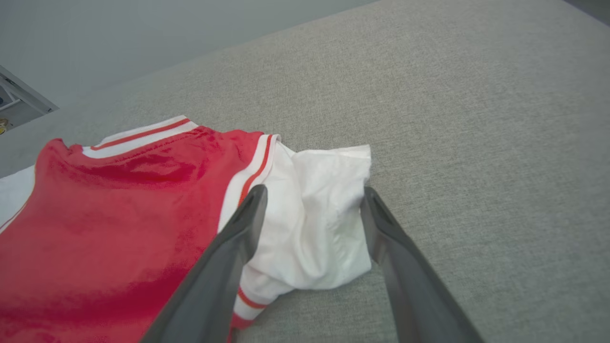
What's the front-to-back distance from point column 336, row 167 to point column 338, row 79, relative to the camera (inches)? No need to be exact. 4
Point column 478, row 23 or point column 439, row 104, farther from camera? point column 478, row 23
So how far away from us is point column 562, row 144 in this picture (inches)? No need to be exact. 6
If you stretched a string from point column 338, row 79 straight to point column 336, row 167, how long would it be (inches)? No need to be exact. 5
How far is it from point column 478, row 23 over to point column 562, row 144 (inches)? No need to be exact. 6
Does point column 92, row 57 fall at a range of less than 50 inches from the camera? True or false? true
